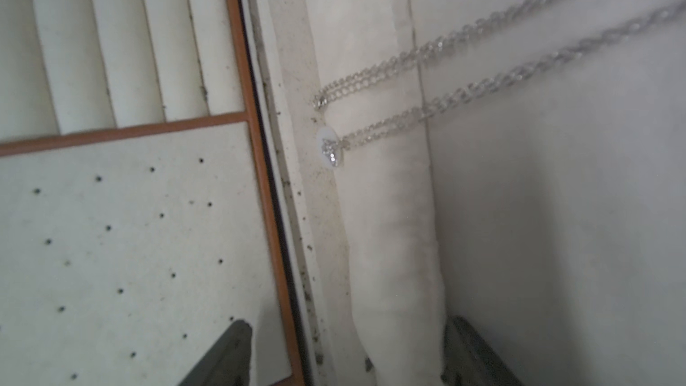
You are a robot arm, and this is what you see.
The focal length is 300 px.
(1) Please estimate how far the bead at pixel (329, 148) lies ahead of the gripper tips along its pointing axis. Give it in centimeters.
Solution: 4.2 centimeters
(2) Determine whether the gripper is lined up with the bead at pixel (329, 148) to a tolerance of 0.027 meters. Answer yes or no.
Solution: no
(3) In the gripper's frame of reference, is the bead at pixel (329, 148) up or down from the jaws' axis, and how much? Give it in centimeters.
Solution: up 3.7 centimeters
